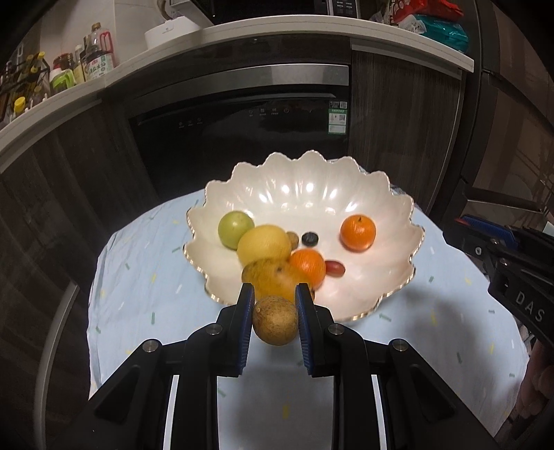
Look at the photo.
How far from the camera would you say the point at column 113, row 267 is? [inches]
10.9 inches.
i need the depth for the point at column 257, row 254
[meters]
0.218 meters.
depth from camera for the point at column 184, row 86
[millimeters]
383 millimeters.
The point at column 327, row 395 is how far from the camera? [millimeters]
156 millimeters.
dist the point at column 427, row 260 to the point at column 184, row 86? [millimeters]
597 millimeters.
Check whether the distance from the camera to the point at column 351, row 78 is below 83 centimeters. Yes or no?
Yes.
